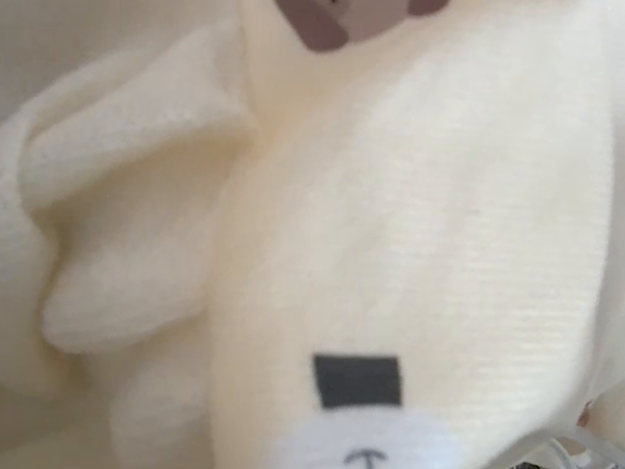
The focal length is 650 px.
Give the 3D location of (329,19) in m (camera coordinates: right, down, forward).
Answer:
(0.002, -0.031, 0.101)

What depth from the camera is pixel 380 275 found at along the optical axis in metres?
0.087

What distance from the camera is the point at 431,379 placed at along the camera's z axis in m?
0.085

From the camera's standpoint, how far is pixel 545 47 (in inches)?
3.89

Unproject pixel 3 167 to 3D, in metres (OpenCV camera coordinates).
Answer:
(-0.045, -0.009, 0.095)

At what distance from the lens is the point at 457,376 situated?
0.281 ft

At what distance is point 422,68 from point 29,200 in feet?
0.198

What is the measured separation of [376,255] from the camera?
0.087 meters

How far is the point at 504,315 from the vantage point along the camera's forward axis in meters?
0.090

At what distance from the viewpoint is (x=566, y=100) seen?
10.0 centimetres

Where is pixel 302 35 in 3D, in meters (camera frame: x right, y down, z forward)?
(-0.002, -0.029, 0.101)

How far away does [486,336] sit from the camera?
88 millimetres

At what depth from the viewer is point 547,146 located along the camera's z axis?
0.320 ft
